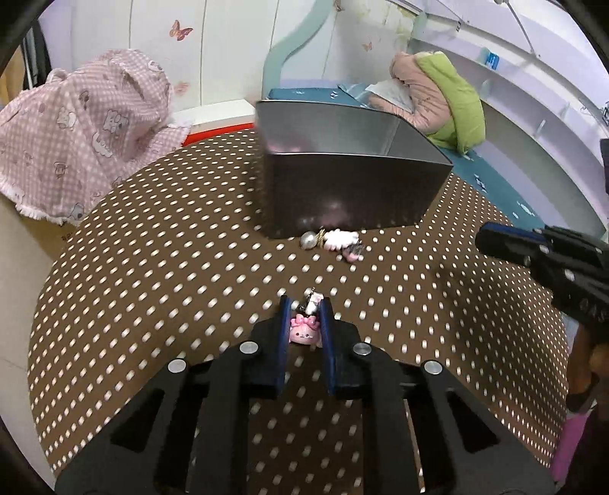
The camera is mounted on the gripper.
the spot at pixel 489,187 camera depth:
93.1 cm
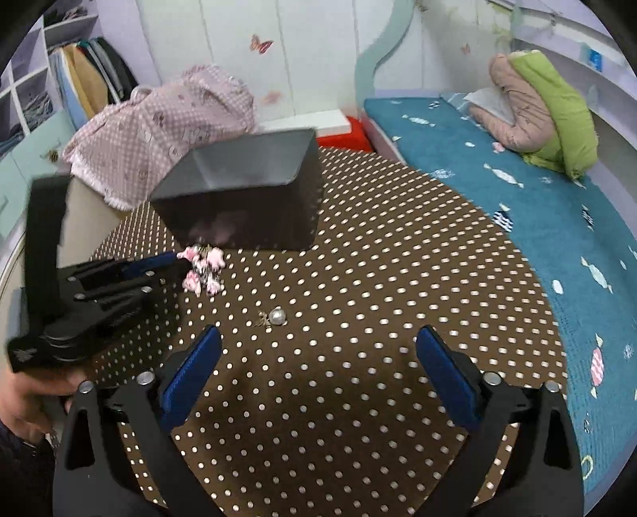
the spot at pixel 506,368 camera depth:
11.5 cm
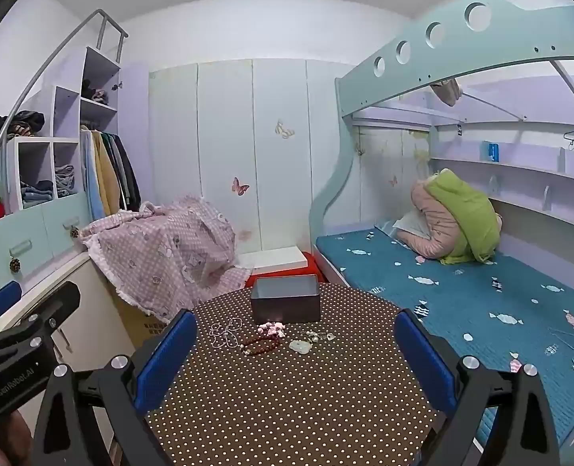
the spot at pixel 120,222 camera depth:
106.3 cm
